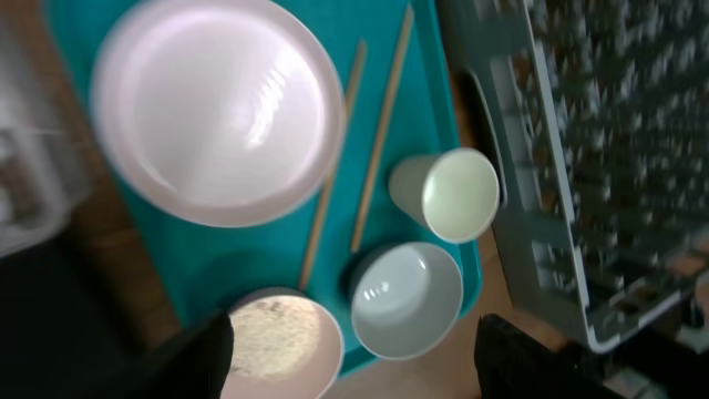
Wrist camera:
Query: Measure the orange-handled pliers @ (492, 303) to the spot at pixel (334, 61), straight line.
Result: can't see any orange-handled pliers
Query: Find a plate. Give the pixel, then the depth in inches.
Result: (216, 105), 11.8 inches
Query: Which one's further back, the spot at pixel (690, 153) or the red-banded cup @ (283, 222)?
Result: no red-banded cup in view
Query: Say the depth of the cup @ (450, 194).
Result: approximately 12.0 inches
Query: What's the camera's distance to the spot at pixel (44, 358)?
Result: approximately 11.3 inches
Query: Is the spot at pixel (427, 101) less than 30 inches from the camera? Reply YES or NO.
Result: YES
